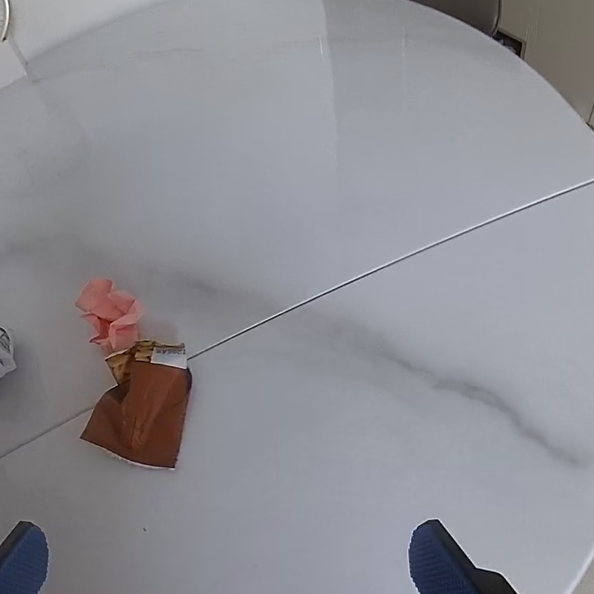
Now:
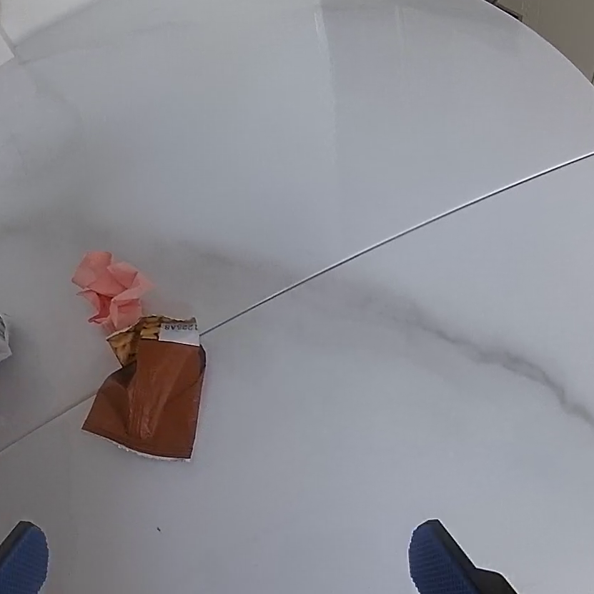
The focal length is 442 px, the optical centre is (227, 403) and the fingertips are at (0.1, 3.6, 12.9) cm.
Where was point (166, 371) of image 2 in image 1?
[156, 389]
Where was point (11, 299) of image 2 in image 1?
[17, 314]
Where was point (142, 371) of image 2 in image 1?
[135, 389]
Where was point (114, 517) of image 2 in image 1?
[107, 519]
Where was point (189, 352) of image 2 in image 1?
[177, 374]
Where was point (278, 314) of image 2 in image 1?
[260, 341]
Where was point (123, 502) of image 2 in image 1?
[116, 508]
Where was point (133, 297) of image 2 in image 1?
[129, 322]
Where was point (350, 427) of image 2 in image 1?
[321, 445]
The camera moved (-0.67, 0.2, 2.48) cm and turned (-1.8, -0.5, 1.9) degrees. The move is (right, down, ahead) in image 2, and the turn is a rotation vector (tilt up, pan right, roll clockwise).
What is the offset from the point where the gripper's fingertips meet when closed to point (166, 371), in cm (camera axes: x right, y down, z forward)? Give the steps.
Same point in image 1: (156, 389)
Lens distortion: small
With the camera's turn undone = (156, 389) rotated by (1.8, 0.5, -1.9) degrees = (159, 377)
Disparity in x = 159 − 166 = -7 px, too small to triangulate
Depth by eye ≈ 19.9 cm
Right of the camera = (x − centre x) × depth / focal length = (166 − 227) × 19.9 / 442 = -2.7 cm
Down from the camera = (y − centre y) × depth / focal length = (371 − 403) × 19.9 / 442 = -1.4 cm
From the fingertips = (right, down, depth) − fingertips = (-2.7, -1.4, 19.9) − (0.1, 3.6, 12.9) = (-2.8, -5.0, 7.0) cm
If I closed now, would that point be between the fingertips? no
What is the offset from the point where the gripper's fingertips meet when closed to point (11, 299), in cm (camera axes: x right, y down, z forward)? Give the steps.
Same point in image 1: (17, 314)
Lens distortion: too large to triangulate
Depth by eye ≈ 26.2 cm
Right of the camera ≈ -14.3 cm
Down from the camera ≈ -6.9 cm
From the fingertips = (right, down, depth) − fingertips = (-14.3, -6.9, 26.2) − (0.1, 3.6, 12.9) = (-14.4, -10.5, 13.3) cm
If I closed now, would that point be between the fingertips? no
